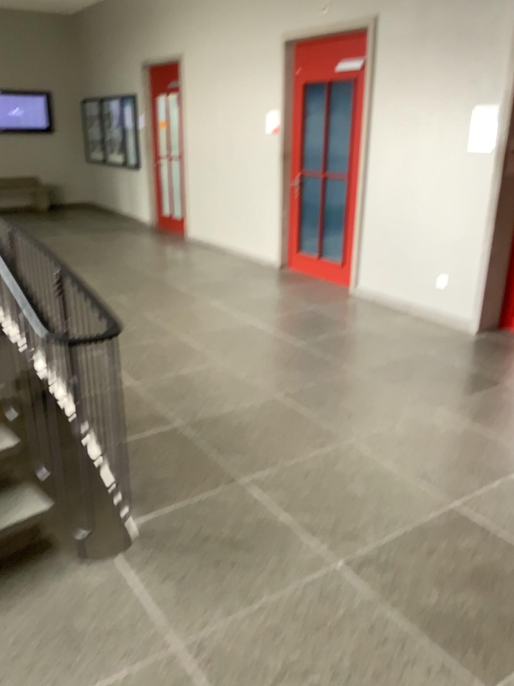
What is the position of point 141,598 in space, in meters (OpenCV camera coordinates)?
(-0.41, 0.91, 2.10)

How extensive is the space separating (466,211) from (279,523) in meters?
3.19

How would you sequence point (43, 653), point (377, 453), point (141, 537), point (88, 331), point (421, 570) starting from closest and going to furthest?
point (43, 653) → point (421, 570) → point (141, 537) → point (88, 331) → point (377, 453)

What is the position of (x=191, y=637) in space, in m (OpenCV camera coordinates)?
(-0.22, 0.96, 1.94)

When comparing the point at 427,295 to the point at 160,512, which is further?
the point at 427,295

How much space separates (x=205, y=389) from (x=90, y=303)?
125cm

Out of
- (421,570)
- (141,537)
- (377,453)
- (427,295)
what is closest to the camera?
(421,570)

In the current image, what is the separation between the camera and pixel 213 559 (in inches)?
90.6

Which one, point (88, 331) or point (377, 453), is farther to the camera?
point (377, 453)

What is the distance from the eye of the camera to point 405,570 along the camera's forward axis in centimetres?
226

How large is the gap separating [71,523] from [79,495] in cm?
14

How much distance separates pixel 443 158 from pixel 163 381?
2.84 meters

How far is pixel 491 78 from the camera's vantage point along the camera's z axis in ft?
14.0

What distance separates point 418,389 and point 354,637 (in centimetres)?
211

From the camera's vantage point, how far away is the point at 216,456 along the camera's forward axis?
9.96 feet

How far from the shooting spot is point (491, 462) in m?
2.94

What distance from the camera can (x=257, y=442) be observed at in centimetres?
317

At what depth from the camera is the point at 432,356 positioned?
14.3 feet

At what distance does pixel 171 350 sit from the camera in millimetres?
4410

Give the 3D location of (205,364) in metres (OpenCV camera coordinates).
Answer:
(-0.37, 0.15, 4.19)

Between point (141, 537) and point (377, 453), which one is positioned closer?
point (141, 537)

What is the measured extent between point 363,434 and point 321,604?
1309 mm

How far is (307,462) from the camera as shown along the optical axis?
300 centimetres
